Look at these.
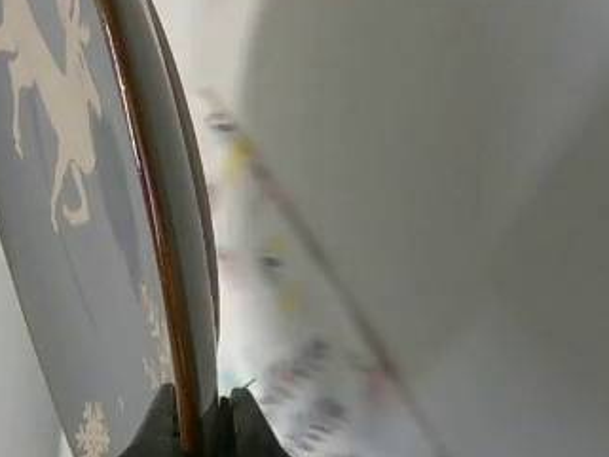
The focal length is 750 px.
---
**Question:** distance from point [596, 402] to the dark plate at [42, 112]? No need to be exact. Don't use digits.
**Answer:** fifteen centimetres

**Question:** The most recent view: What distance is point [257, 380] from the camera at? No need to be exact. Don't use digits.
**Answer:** thirty-four centimetres

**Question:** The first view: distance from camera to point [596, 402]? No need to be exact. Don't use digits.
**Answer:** eighteen centimetres

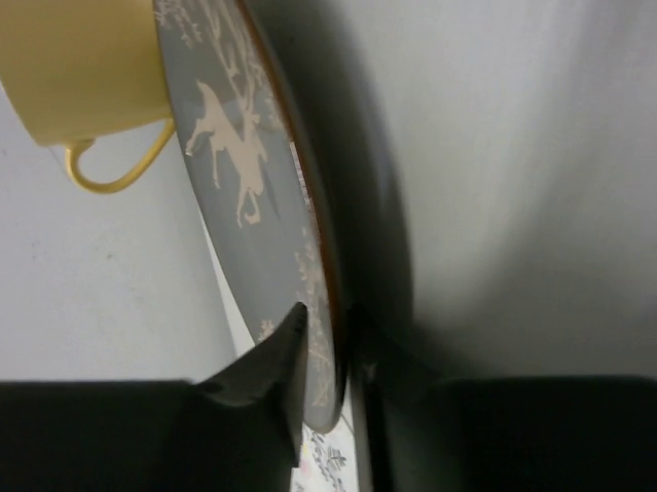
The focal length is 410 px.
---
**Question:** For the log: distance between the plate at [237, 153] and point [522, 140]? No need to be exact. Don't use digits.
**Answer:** sixteen centimetres

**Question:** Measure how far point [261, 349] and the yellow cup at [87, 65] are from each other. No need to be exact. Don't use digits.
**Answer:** twenty-one centimetres

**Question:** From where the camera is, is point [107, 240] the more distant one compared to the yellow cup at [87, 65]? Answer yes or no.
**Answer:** yes

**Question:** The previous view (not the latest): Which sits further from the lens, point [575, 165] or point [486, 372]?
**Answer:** point [486, 372]

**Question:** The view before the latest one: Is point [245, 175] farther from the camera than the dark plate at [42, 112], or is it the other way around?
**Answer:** point [245, 175]

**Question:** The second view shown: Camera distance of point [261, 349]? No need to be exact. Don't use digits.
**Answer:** ten centimetres

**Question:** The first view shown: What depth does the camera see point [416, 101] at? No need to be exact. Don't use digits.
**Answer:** twenty-three centimetres

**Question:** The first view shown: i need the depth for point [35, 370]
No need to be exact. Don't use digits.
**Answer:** eighty-seven centimetres

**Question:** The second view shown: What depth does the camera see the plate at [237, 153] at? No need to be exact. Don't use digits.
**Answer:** twenty centimetres

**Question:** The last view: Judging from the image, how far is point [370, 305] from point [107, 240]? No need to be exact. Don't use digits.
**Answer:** fifty-six centimetres

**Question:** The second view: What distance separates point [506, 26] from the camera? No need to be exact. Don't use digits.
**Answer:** six centimetres

